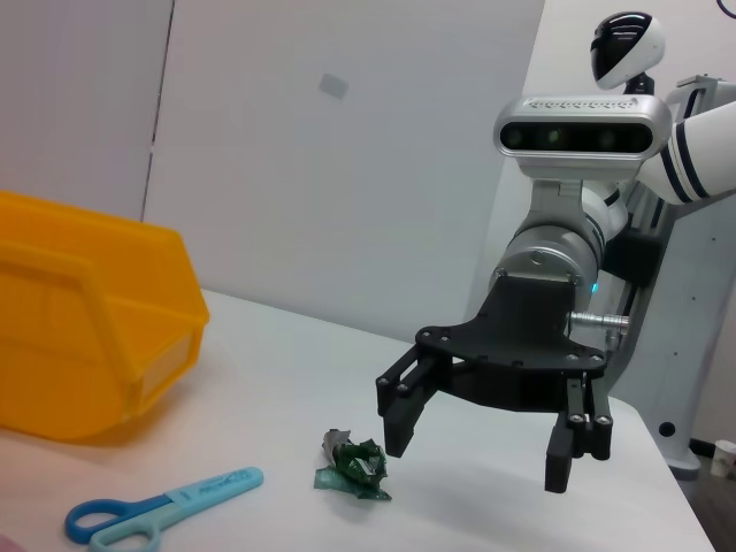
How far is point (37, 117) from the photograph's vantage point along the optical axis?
63.7cm

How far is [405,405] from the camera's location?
0.36 m

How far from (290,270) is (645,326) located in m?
1.44

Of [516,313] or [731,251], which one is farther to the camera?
[731,251]

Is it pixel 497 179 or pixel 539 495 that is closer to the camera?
pixel 539 495

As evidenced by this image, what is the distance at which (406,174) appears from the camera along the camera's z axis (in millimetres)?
788

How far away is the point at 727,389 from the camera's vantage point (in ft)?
7.38

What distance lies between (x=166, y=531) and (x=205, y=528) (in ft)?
0.07

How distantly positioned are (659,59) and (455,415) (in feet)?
5.72

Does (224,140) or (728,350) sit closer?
(224,140)

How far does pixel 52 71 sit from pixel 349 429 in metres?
0.41

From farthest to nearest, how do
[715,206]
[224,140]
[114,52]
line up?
[715,206] > [224,140] > [114,52]

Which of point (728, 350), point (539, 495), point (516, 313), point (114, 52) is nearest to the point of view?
point (516, 313)

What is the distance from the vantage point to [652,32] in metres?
1.96

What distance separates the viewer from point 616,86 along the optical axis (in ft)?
6.83

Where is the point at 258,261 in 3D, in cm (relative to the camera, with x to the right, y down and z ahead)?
(-12.2, -2.0, 83.4)

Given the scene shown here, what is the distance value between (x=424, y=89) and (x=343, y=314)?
0.27 meters

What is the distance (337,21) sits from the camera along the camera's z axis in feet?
2.52

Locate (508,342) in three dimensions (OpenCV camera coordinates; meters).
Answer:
(0.082, 0.035, 0.388)

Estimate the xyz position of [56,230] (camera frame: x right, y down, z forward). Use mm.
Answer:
(-225, -36, 524)

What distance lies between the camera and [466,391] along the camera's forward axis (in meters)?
0.38

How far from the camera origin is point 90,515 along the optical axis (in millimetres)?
369

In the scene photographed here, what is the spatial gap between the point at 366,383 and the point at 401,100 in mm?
324
